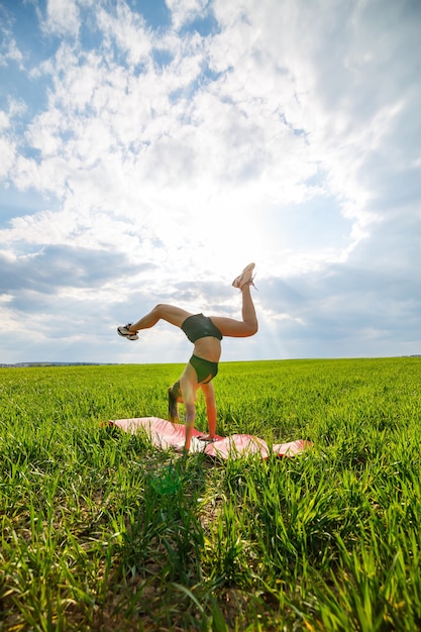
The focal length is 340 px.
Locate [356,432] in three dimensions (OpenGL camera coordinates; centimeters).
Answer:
(184, -146, -427)

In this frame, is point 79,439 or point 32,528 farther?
point 79,439

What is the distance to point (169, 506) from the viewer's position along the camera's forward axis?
2.44 meters

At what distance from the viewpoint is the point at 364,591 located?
4.56 feet

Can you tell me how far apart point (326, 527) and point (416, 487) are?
71cm

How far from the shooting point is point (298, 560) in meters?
1.95

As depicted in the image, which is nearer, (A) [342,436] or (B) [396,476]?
(B) [396,476]

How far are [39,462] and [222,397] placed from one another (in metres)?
4.59

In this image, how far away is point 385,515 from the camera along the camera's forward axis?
2.18 meters

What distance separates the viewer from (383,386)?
9.37m

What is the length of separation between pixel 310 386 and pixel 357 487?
7.35 metres

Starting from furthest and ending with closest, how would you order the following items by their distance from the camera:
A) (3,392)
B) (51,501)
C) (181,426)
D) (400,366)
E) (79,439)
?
(400,366)
(3,392)
(181,426)
(79,439)
(51,501)

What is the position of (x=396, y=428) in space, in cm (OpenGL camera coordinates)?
(256, -155, -469)

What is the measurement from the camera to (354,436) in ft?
13.1

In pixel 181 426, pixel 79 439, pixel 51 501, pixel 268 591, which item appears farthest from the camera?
pixel 181 426

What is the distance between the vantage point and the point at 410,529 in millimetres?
1924

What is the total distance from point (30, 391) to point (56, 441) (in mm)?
7043

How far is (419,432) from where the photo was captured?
12.9ft

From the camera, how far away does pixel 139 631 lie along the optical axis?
1.50 m

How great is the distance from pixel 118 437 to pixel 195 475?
156cm

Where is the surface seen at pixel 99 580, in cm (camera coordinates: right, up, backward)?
(-61, -144, -185)

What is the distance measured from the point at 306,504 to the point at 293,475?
79 cm

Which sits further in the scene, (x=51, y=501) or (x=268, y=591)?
(x=51, y=501)
